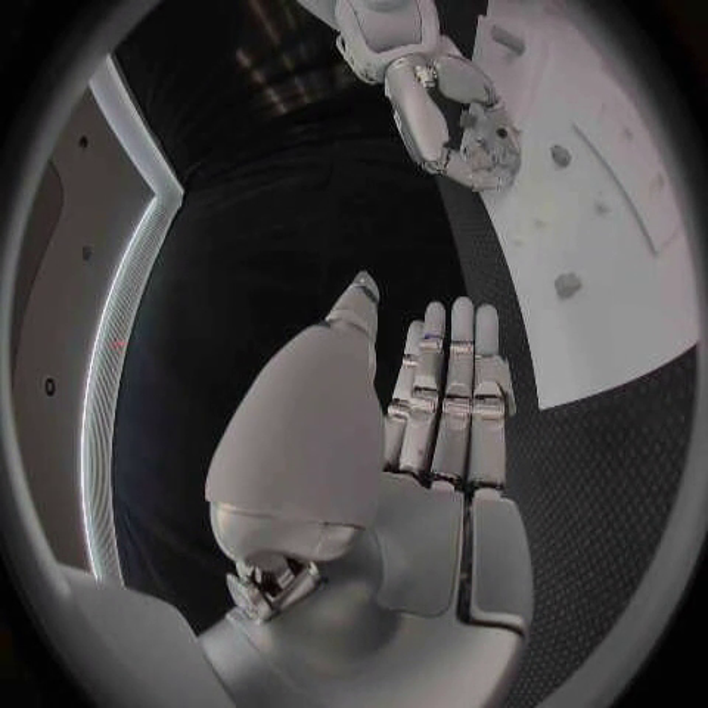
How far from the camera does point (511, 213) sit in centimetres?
15.9

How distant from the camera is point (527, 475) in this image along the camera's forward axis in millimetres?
162
